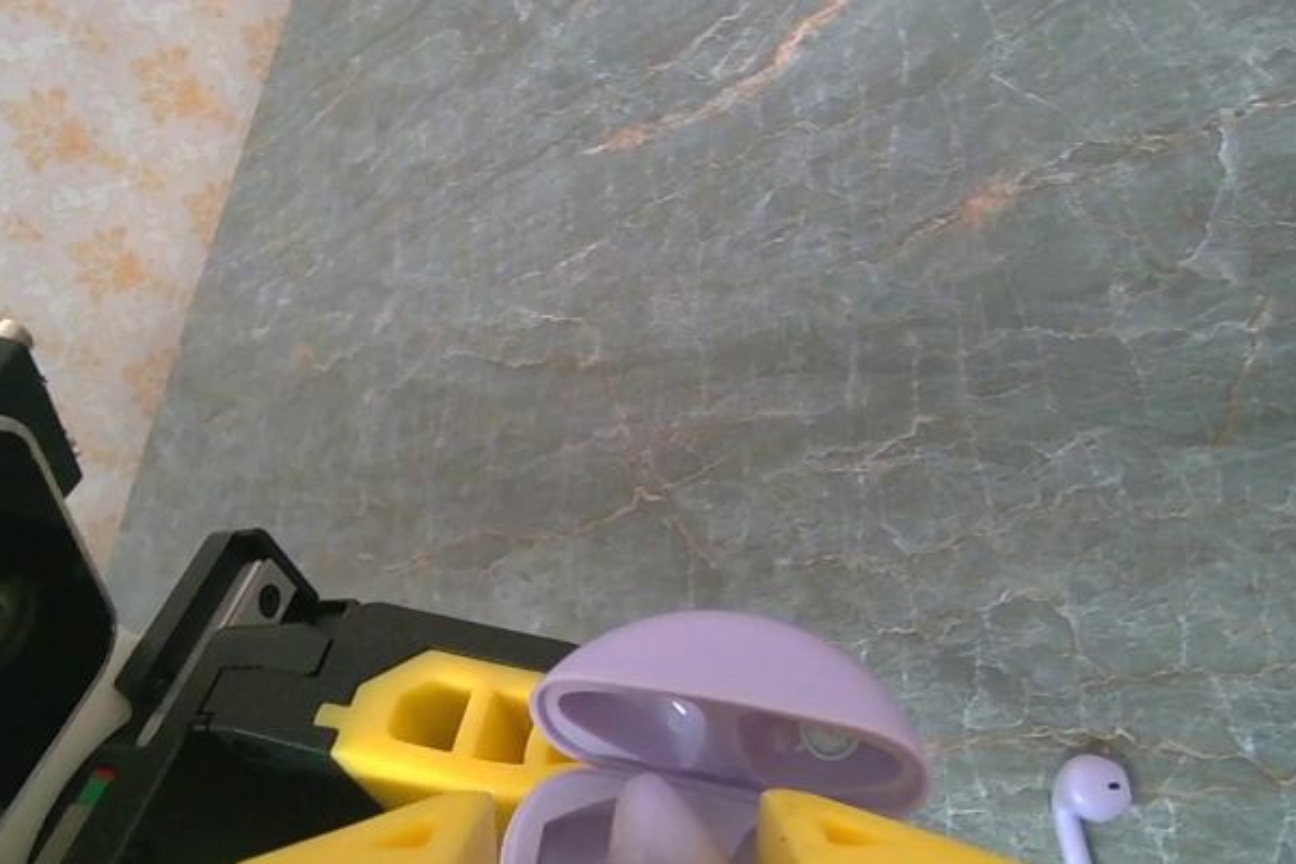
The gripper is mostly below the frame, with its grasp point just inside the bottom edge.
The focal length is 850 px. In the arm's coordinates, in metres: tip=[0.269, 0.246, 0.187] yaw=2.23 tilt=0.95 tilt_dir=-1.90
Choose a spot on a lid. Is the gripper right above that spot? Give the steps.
Lid: at (729, 703)
Spot straight below the gripper: (636, 828)
Error right in the picture ≈ 0.010 m
Error up in the picture ≈ 0.013 m
Picture right, in the arm's axes = (cos(yaw), sin(yaw)) = (cos(2.23), sin(2.23)) = (-0.612, 0.790)
Picture up, in the arm's axes = (-sin(yaw), cos(yaw)) = (-0.790, -0.612)
Move = error right × picture right + error up × picture up = 0.010 × (-0.612, 0.790) + 0.013 × (-0.790, -0.612) = (-0.016, 0.000) m
Target = tip + move = (0.269, 0.246) + (-0.016, 0.000) = (0.253, 0.246) m
Distance to move = √((-0.016)² + 0.000²) = 0.016 m
Lined up (within 0.02 m)? 0.016 < 0.02, so yes
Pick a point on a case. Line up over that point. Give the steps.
Case: at (556, 832)
Spot straight below the gripper: (636, 828)
Error right in the picture ≈ -0.015 m
Error up in the picture ≈ -0.001 m
Picture right, in the arm's axes = (cos(yaw), sin(yaw)) = (cos(2.23), sin(2.23)) = (-0.612, 0.790)
Picture up, in the arm's axes = (-sin(yaw), cos(yaw)) = (-0.790, -0.612)
Move = error right × picture right + error up × picture up = -0.015 × (-0.612, 0.790) + (-0.001) × (-0.790, -0.612) = (0.010, -0.011) m
Target = tip + move = (0.269, 0.246) + (0.010, -0.011) = (0.279, 0.235) m
Distance to move = √(0.010² + (-0.011)²) = 0.015 m
Lined up to begin with (within 0.02 m)? 0.015 < 0.02, so yes
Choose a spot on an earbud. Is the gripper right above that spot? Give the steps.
Earbud: at (670, 854)
Spot straight below the gripper: (636, 828)
Error right in the picture ≈ 0.003 m
Error up in the picture ≈ -0.002 m
Picture right, in the arm's axes = (cos(yaw), sin(yaw)) = (cos(2.23), sin(2.23)) = (-0.612, 0.790)
Picture up, in the arm's axes = (-sin(yaw), cos(yaw)) = (-0.790, -0.612)
Move = error right × picture right + error up × picture up = 0.003 × (-0.612, 0.790) + (-0.002) × (-0.790, -0.612) = (0.000, 0.004) m
Target = tip + move = (0.269, 0.246) + (0.000, 0.004) = (0.269, 0.250) m
Distance to move = √(0.000² + 0.004²) = 0.004 m
Lined up (within 0.02 m)? 0.004 < 0.02, so yes
